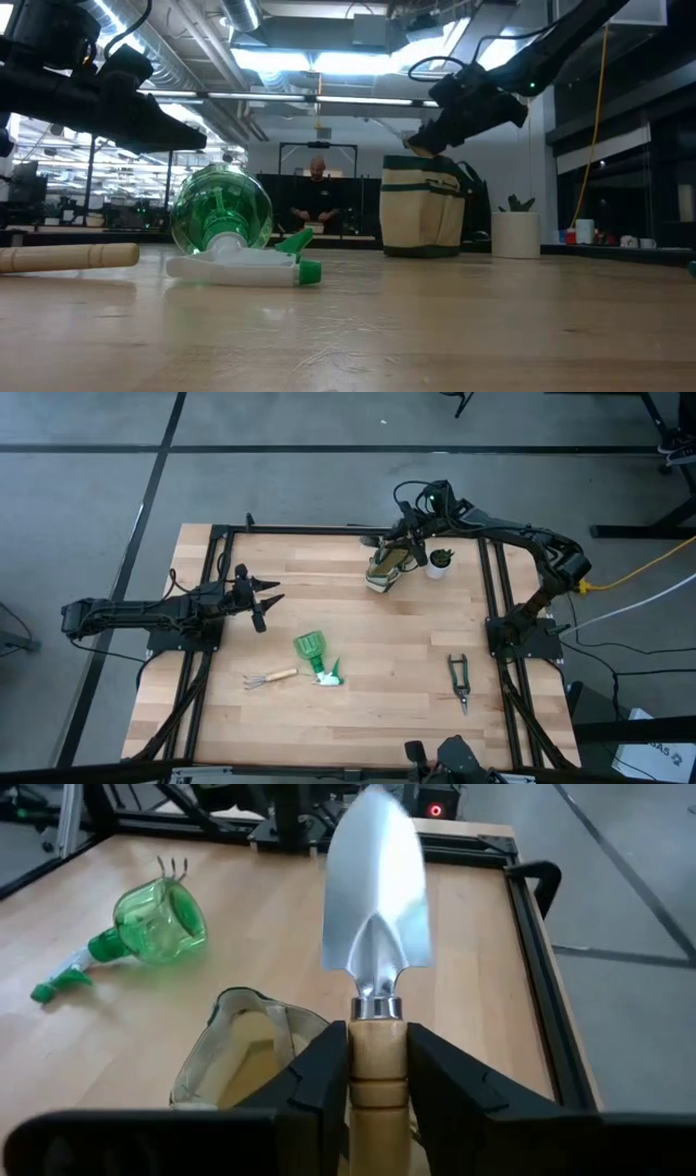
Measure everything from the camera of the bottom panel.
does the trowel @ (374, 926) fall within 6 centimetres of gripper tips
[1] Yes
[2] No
1
